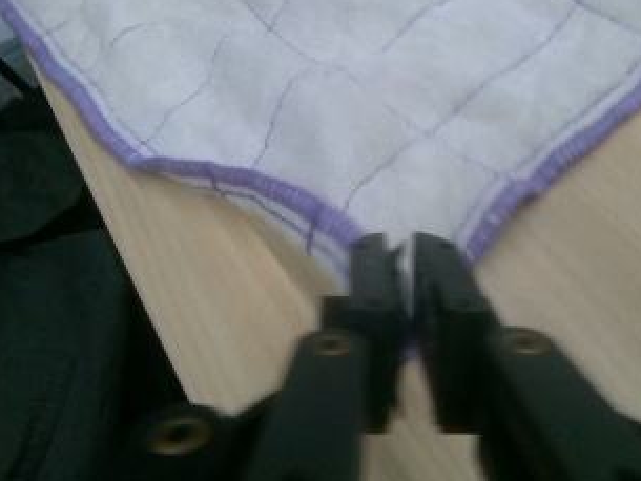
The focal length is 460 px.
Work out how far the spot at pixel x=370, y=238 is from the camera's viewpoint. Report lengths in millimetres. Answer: 109
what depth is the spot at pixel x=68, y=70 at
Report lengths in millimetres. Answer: 196
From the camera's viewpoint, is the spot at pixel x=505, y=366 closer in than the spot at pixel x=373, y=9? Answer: yep
